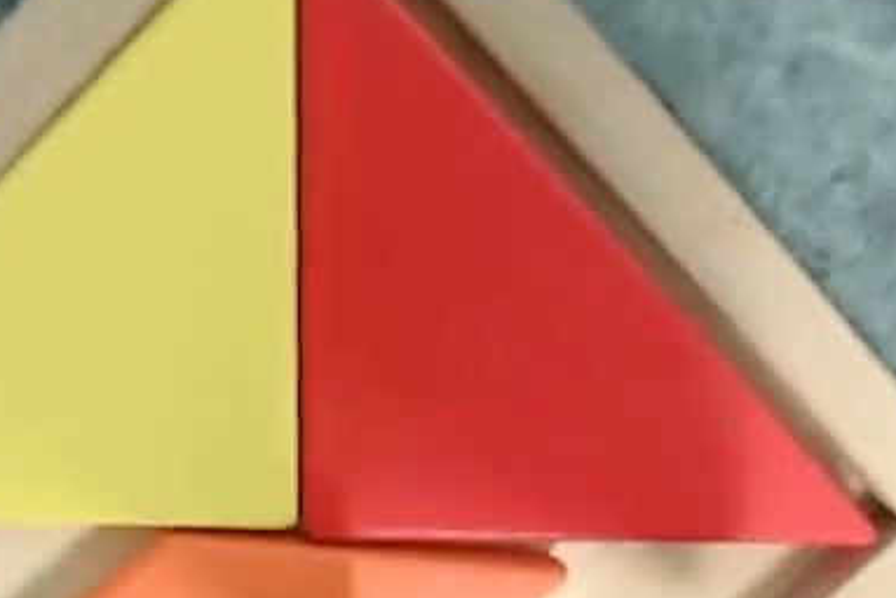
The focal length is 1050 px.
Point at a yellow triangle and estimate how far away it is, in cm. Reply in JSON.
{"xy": [83, 359], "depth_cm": 11.9}
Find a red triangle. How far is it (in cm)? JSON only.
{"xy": [505, 383], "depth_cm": 12.0}
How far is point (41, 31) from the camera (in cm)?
11.2
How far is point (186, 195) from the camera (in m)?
0.115
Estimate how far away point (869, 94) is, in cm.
12.4
